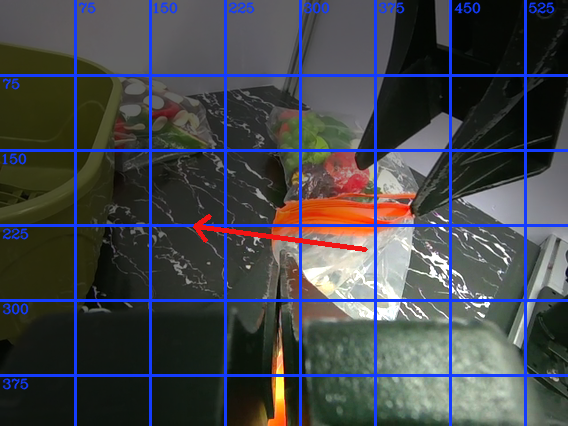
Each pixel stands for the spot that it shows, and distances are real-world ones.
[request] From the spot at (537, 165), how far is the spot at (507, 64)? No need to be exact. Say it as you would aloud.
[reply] seven centimetres
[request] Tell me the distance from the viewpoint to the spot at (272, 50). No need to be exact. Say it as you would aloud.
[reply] eighty-eight centimetres
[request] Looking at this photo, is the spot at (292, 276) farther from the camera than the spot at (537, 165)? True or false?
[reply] false
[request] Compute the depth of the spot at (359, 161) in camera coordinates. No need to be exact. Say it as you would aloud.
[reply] twenty-five centimetres
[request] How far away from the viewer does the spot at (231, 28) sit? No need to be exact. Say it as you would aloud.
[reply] seventy-five centimetres
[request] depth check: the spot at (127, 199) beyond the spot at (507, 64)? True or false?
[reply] true
